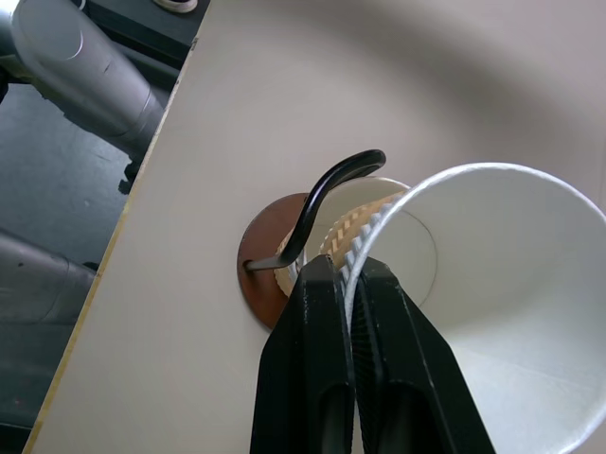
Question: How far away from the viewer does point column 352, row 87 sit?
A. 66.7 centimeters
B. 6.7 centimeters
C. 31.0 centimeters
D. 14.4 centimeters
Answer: C

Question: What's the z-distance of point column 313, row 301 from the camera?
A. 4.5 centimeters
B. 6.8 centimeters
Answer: B

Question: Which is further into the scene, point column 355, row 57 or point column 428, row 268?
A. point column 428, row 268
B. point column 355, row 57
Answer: B

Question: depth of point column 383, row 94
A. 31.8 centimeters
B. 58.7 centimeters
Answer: A

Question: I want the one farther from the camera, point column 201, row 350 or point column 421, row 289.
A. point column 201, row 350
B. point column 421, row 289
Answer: A

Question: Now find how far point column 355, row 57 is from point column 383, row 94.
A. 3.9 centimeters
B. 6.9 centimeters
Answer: A

